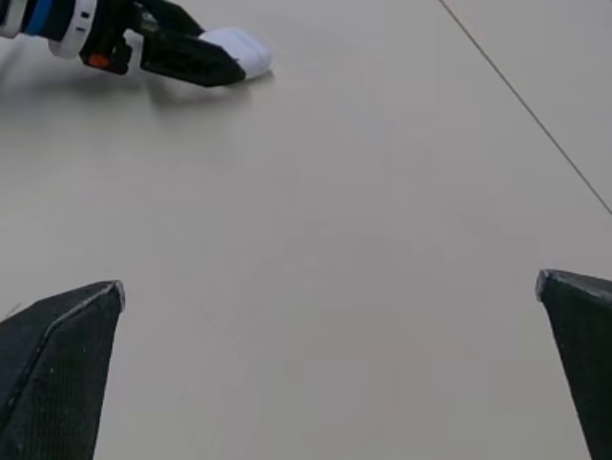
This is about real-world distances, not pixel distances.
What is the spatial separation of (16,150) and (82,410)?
1.115ft

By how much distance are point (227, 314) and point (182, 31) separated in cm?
21.8

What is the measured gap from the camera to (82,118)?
408 millimetres

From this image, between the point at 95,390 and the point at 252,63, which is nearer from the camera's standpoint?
the point at 95,390

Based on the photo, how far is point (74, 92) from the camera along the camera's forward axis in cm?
42.6

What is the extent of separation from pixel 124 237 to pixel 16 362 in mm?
284

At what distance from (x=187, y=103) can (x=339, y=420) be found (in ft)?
0.822

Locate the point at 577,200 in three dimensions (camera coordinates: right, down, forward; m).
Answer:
(0.181, -0.020, 0.425)

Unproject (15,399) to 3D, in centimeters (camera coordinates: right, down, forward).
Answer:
(-3.0, 1.8, 6.3)

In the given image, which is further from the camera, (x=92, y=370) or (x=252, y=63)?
(x=252, y=63)

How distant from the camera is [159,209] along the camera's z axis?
1.186 ft

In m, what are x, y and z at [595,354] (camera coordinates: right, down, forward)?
(0.040, 0.017, 0.088)

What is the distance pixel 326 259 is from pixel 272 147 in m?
0.103

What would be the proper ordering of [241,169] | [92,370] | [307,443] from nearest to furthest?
[92,370] < [307,443] < [241,169]

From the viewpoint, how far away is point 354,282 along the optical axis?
1.127 ft

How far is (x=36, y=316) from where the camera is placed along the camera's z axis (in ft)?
0.260

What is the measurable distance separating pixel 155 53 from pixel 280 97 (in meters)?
0.099

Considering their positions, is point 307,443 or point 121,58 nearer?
point 307,443

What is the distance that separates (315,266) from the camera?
1.139 ft

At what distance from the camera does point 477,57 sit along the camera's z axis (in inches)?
21.51

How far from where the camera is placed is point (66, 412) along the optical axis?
0.248ft

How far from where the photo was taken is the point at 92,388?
88mm

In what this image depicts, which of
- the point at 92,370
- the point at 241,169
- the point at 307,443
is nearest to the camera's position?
the point at 92,370
